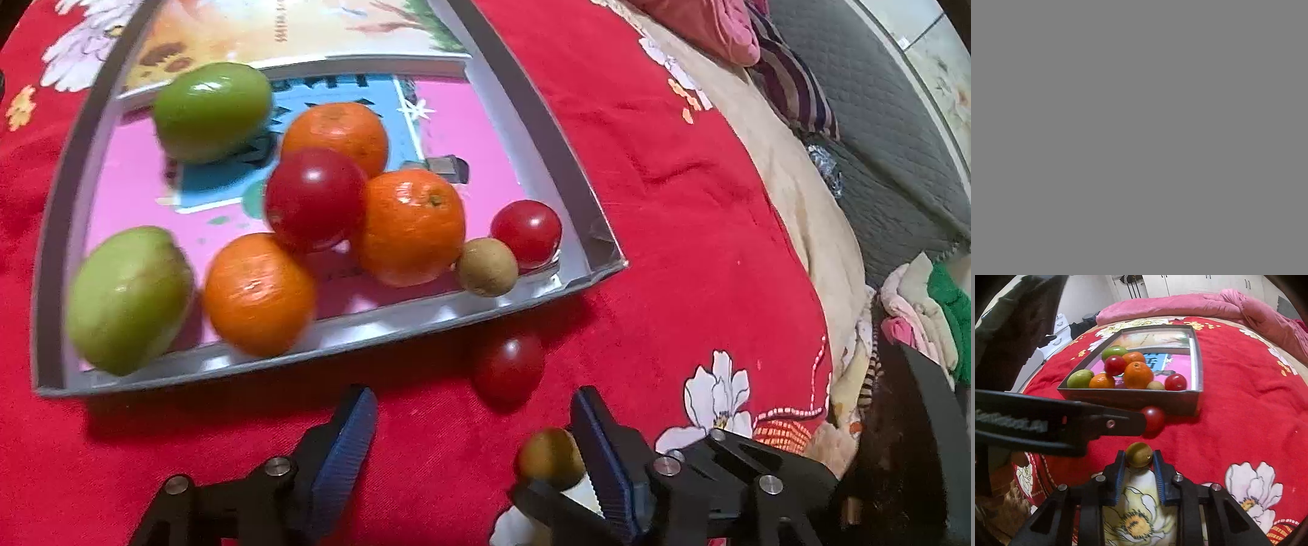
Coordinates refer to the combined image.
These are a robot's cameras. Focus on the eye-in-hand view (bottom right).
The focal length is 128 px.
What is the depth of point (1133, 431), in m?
0.093
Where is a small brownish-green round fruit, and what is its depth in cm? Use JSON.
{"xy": [1139, 454], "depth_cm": 11.1}
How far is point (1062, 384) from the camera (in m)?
0.196
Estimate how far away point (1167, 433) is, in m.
0.135
